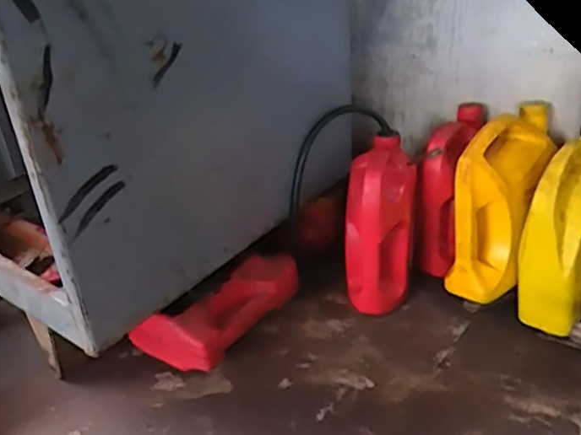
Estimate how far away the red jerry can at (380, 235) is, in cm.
105.6
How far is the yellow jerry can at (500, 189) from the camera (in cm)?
102.8
